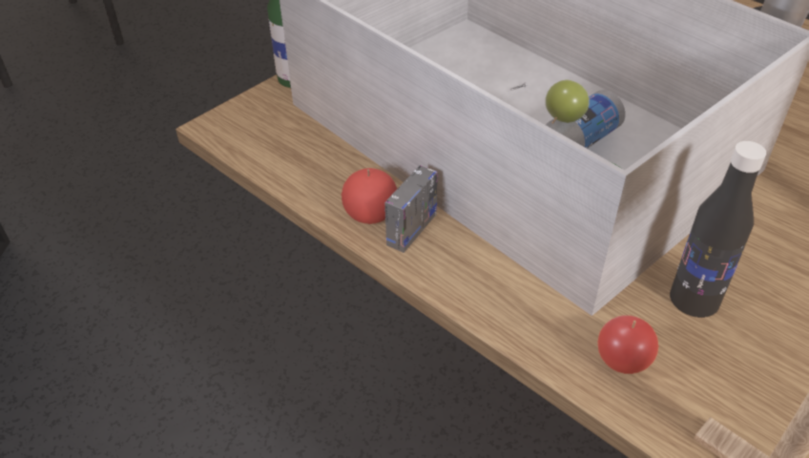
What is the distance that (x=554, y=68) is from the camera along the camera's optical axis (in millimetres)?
1327

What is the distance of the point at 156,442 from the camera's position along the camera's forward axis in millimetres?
1554

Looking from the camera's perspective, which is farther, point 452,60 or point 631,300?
point 452,60

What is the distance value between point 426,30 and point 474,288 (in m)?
0.592

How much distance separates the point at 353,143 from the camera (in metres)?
1.178

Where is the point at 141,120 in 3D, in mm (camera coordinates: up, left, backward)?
(321, 780, -2326)

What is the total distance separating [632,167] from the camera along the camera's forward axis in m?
0.799

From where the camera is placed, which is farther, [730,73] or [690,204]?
[730,73]

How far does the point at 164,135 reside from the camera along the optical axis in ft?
7.463

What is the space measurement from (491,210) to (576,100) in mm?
209

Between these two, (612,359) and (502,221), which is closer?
(612,359)

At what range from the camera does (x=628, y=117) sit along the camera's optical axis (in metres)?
1.224

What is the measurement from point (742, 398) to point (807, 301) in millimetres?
183

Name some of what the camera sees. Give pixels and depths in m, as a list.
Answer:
- bottle [718,237]: 0.850 m

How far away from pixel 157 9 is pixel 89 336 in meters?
1.489

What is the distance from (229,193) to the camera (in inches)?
82.22

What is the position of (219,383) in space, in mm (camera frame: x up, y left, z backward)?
(-325, 389, -1653)

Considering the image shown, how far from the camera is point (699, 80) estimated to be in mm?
1137
